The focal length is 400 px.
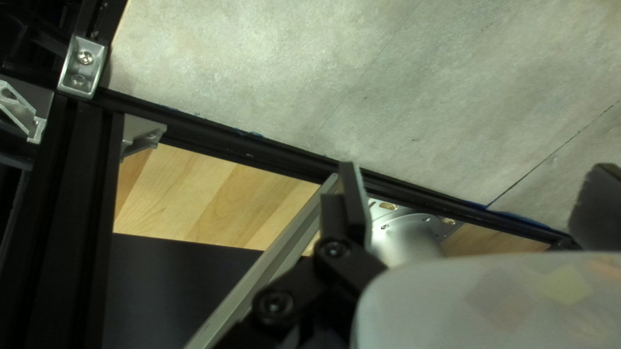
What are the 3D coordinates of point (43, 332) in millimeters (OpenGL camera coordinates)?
(-98, -58, -145)

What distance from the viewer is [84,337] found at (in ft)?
0.495

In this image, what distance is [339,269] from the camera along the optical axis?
0.099 meters

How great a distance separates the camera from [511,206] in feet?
1.808

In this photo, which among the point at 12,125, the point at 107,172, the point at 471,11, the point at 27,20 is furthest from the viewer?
the point at 27,20

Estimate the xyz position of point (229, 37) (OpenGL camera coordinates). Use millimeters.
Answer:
(-53, 89, -255)

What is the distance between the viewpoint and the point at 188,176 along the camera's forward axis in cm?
34.4

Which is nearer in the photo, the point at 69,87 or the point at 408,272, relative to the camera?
the point at 408,272

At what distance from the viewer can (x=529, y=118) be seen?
0.414 meters

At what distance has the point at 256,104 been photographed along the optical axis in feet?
0.984

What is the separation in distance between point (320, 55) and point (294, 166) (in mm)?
97

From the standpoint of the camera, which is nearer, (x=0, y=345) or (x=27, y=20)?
(x=0, y=345)

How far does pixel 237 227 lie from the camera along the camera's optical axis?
1.366 ft

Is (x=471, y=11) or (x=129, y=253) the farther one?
(x=129, y=253)

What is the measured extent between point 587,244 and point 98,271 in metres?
0.193

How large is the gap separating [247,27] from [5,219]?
461 mm

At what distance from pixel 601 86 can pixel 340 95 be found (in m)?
0.290

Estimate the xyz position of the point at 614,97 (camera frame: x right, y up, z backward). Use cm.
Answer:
(32.7, 8.4, -42.8)

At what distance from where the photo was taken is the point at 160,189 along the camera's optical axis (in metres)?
0.345

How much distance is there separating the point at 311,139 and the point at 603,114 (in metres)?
0.345

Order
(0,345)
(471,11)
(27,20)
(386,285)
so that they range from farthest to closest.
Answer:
(27,20) > (471,11) > (0,345) > (386,285)

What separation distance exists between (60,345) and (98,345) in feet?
0.043

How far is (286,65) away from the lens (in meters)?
0.282
